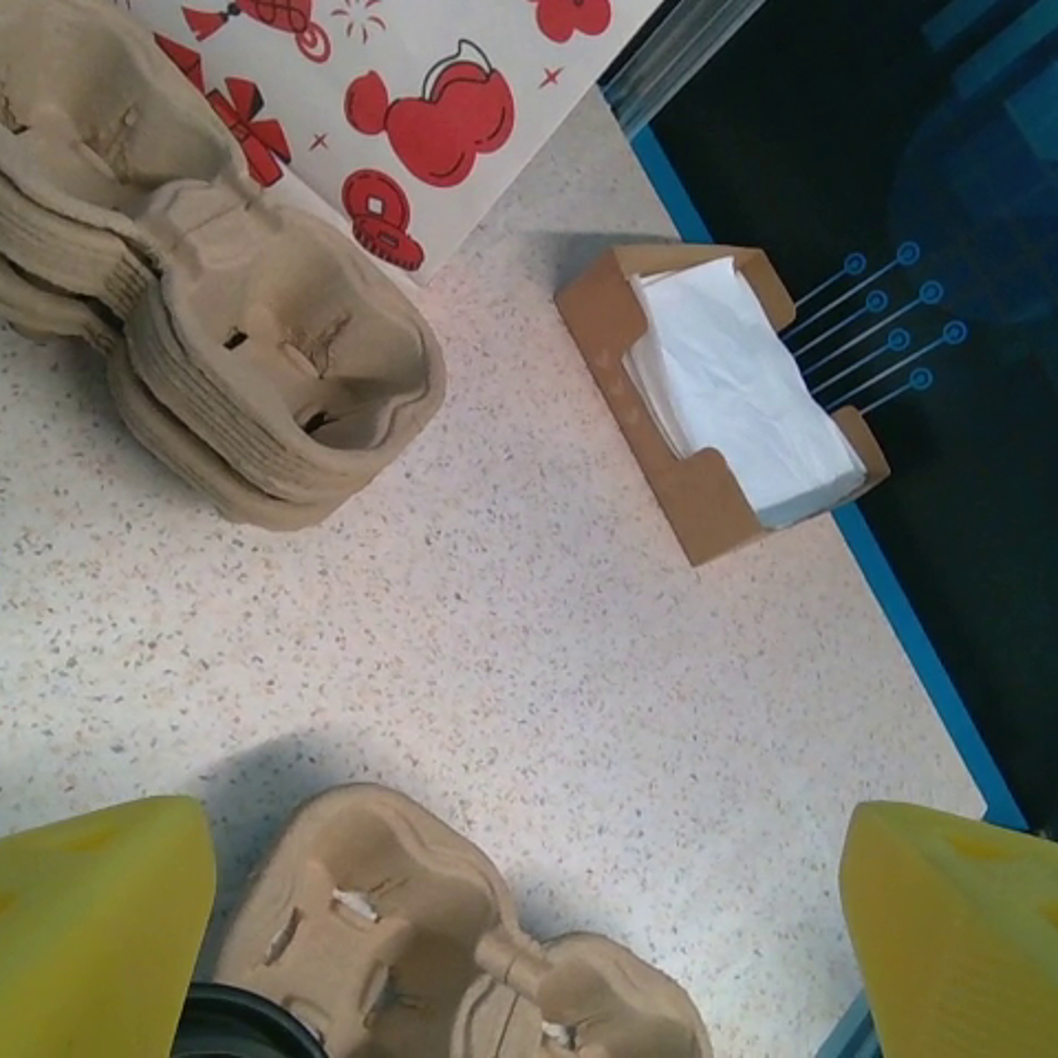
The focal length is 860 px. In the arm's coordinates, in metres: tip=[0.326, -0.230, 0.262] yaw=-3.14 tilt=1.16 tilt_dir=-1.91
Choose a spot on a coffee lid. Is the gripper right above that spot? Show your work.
Coffee lid: at (250, 1026)
Going straight down, the gripper lands at: (37, 987)
Gap right in the image ≈ 0.025 m
Gap up in the image ≈ -0.012 m
Image right, in the arm's axes = (cos(yaw), sin(yaw)) = (cos(-3.14), sin(-3.14)) = (-1.000, -0.002)
Image up, in the arm's axes = (-sin(yaw), cos(yaw)) = (0.002, -1.000)
Move = gap right × image right + gap up × image up = 0.025 × (-1.000, -0.002) + (-0.012) × (0.002, -1.000) = (-0.025, 0.012) m
Target = tip + move = (0.326, -0.230) + (-0.025, 0.012) = (0.301, -0.218) m
Length of the move = √((-0.025)² + 0.012²) = 0.028 m
Lined up (within 0.02 m)? 0.028 ≥ 0.02, so no
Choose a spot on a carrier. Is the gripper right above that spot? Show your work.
Carrier: at (448, 937)
Going straight down, the gripper lands at: (37, 987)
Gap right in the image ≈ 0.137 m
Gap up in the image ≈ 0.025 m
Image right, in the arm's axes = (cos(yaw), sin(yaw)) = (cos(-3.14), sin(-3.14)) = (-1.000, -0.002)
Image up, in the arm's axes = (-sin(yaw), cos(yaw)) = (0.002, -1.000)
Move = gap right × image right + gap up × image up = 0.137 × (-1.000, -0.002) + 0.025 × (0.002, -1.000) = (-0.137, -0.025) m
Target = tip + move = (0.326, -0.230) + (-0.137, -0.025) = (0.189, -0.255) m
Length of the move = √((-0.137)² + (-0.025)²) = 0.139 m
Lined up (within 0.02 m)? 0.139 ≥ 0.02, so no
